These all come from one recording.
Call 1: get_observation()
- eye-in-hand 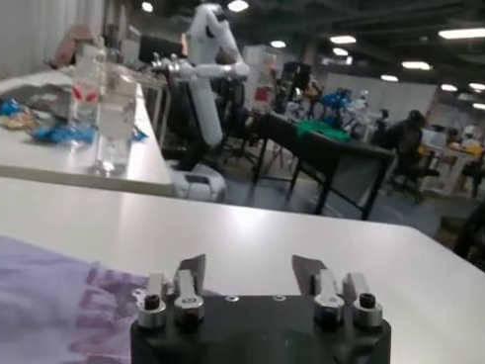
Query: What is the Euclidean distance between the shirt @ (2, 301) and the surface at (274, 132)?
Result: Roughly 9.5 feet.
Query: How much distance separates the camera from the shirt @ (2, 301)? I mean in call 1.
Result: Roughly 0.9 feet.
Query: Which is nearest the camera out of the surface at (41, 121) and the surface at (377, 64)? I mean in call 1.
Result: The surface at (41, 121).
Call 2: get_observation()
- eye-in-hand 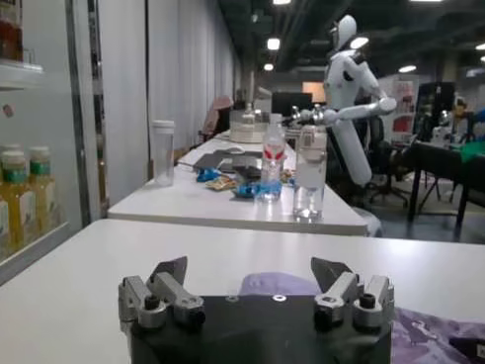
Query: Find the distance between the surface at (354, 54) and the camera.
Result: Roughly 6.8 feet.
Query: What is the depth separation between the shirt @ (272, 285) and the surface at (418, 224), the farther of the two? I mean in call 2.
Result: Roughly 8.9 feet.
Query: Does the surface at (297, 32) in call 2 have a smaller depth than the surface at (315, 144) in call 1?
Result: No.
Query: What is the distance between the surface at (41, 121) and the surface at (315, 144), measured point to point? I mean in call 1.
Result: Roughly 6.7 feet.
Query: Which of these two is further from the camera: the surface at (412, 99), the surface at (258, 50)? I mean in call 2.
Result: The surface at (258, 50).
